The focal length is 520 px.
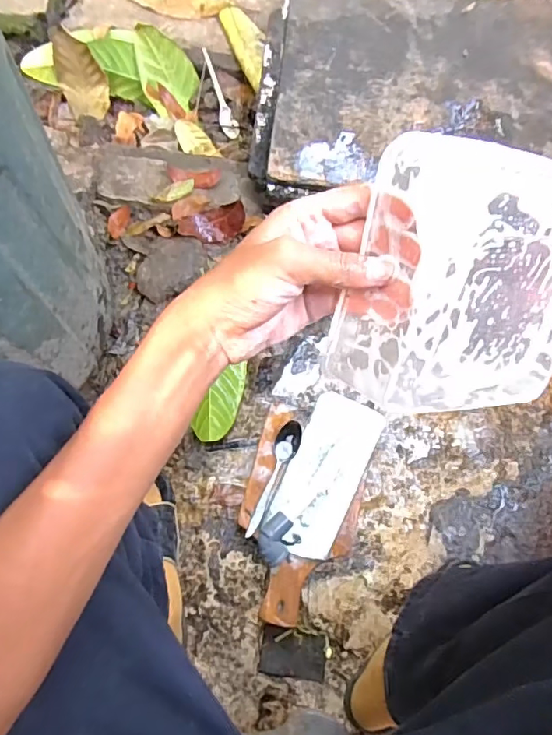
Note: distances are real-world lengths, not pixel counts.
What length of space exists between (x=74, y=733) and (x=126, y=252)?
2.333 feet

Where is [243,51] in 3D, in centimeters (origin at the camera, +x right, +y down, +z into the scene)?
(-6.1, -59.2, 100.7)

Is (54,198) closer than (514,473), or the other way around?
(54,198)

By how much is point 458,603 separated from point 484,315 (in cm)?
36.4

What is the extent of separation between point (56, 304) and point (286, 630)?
0.517 metres

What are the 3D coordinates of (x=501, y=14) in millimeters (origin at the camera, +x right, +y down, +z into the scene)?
(406, -634, 963)

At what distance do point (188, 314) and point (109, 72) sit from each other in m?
0.969

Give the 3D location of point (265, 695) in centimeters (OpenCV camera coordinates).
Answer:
(-1.4, 43.7, 67.2)

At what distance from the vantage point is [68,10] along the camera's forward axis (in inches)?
41.18

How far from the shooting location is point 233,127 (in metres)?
1.020

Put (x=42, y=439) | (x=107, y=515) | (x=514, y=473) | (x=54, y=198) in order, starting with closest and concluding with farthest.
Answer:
(x=107, y=515) → (x=42, y=439) → (x=54, y=198) → (x=514, y=473)

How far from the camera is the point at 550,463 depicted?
29.85 inches

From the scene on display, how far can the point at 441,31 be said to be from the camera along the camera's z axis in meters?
0.955

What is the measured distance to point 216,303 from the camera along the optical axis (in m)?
0.285

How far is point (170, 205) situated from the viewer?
34.86 inches

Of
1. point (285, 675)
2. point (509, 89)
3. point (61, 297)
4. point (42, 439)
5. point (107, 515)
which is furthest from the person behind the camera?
point (509, 89)

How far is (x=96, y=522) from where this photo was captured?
0.271 meters

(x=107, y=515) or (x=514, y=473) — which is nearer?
(x=107, y=515)

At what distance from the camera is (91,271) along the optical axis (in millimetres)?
675

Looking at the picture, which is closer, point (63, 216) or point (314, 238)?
point (314, 238)

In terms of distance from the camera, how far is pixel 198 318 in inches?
11.34

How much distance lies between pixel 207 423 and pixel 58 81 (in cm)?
76.9

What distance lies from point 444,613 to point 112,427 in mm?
434
